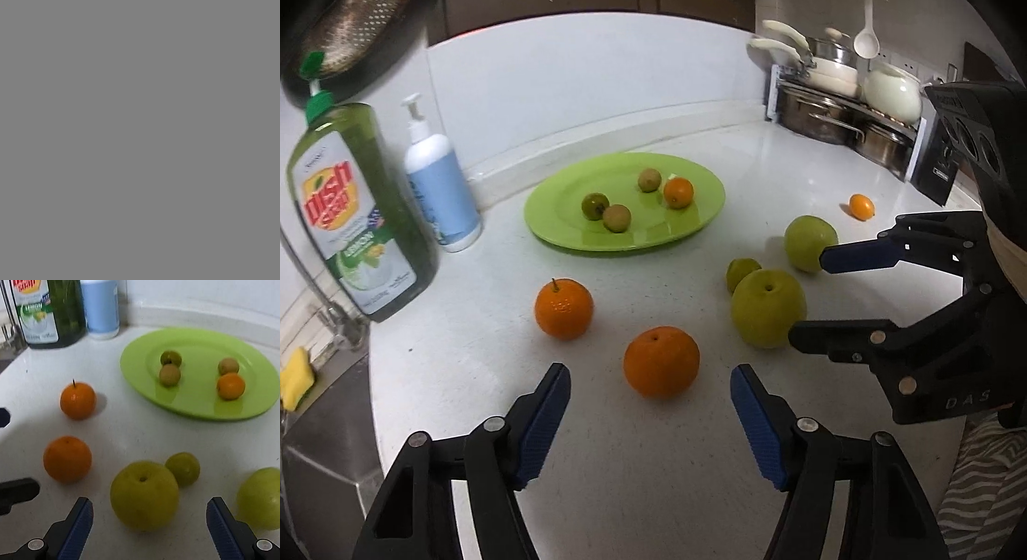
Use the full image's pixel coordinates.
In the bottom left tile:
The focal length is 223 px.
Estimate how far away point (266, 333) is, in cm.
35.1
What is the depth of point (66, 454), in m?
0.168
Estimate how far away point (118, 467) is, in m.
0.202
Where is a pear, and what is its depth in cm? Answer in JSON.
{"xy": [144, 495], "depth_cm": 13.6}
